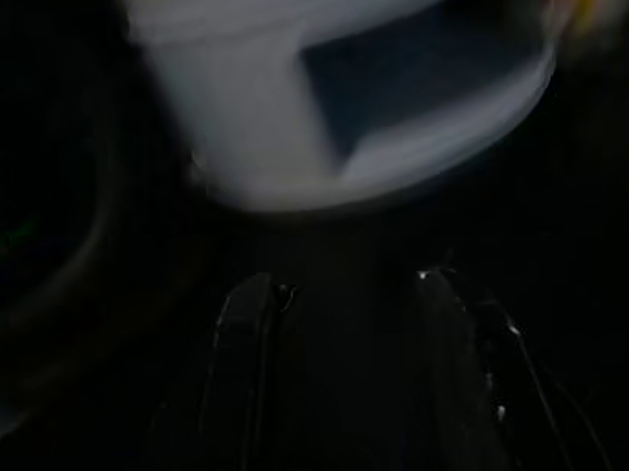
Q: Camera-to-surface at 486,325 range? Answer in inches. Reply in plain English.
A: Depth: 3.2 inches.
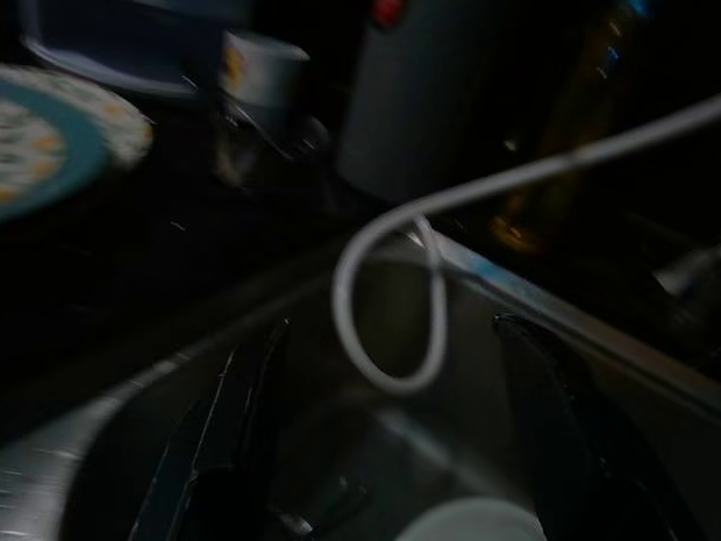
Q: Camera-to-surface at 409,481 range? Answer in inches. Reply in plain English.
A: Depth: 17.9 inches.
